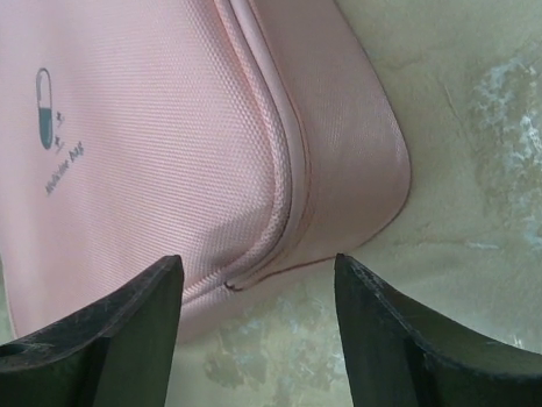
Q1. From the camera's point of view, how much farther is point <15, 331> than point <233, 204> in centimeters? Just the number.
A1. 14

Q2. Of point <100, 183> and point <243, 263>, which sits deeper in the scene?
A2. point <100, 183>

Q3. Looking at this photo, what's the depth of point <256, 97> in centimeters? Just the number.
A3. 14

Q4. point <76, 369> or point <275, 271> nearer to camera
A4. point <76, 369>

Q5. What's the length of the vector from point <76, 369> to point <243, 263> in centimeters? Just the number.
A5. 8

